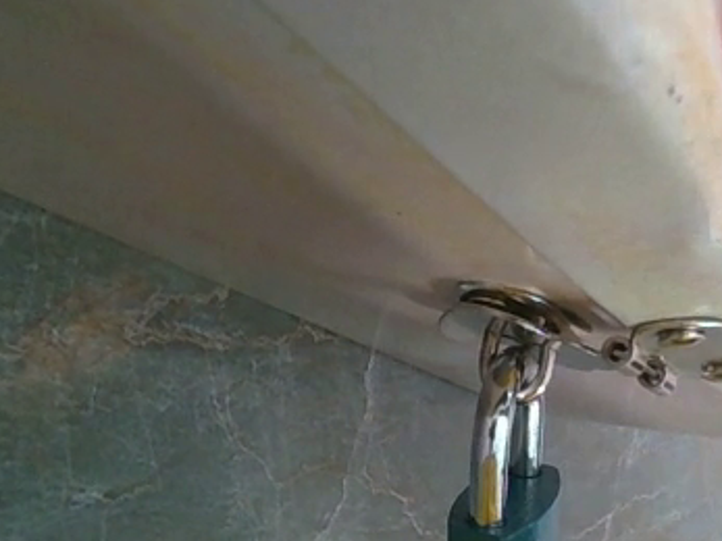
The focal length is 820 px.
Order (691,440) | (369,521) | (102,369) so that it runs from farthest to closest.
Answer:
(691,440) → (369,521) → (102,369)

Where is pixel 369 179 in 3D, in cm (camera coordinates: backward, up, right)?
(-7.2, 0.8, 0.1)

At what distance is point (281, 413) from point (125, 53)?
0.088 m

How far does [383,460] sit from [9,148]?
98 millimetres

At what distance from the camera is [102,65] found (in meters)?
0.067

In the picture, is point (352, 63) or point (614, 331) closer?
point (352, 63)

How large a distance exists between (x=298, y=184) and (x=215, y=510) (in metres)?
0.072

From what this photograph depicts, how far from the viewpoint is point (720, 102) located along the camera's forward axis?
60 mm

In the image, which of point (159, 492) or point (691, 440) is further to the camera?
point (691, 440)

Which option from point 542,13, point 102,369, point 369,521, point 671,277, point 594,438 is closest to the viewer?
point 542,13

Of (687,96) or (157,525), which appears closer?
(687,96)

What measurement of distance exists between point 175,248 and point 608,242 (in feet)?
0.212

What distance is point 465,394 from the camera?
7.34 inches

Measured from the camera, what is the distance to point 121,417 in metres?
0.119

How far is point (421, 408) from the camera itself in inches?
6.85

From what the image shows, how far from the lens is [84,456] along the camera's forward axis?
0.375ft

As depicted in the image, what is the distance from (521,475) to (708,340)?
0.028 metres

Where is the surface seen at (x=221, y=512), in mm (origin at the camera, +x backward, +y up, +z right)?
(-133, -39, -22)

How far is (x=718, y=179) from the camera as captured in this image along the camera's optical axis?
0.061 m

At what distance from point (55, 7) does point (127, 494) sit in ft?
0.257

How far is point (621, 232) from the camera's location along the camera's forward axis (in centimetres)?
6.7

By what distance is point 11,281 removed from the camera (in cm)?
10.7

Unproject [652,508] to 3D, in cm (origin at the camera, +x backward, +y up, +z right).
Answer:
(-28.6, -8.8, 10.7)
